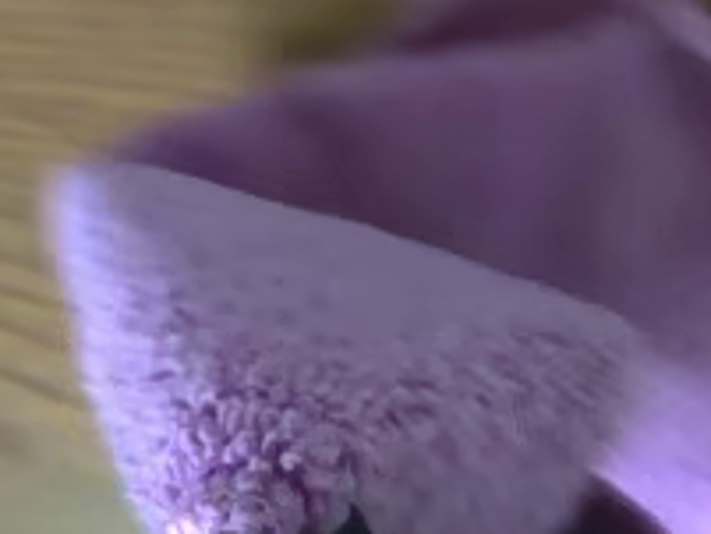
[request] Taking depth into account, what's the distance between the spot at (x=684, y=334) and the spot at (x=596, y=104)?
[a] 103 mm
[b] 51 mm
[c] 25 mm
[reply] [b] 51 mm
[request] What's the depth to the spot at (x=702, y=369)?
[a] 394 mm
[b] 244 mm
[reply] [b] 244 mm
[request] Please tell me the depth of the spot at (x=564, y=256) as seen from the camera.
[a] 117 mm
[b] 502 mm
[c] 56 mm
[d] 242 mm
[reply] [d] 242 mm
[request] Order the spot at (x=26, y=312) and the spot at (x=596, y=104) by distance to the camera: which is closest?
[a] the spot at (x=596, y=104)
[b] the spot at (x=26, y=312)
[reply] [a] the spot at (x=596, y=104)
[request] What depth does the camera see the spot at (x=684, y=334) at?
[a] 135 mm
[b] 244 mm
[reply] [b] 244 mm
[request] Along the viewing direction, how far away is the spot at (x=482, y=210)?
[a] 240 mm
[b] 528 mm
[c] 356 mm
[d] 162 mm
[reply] [a] 240 mm
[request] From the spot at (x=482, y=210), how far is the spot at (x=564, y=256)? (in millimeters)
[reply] 19 mm.
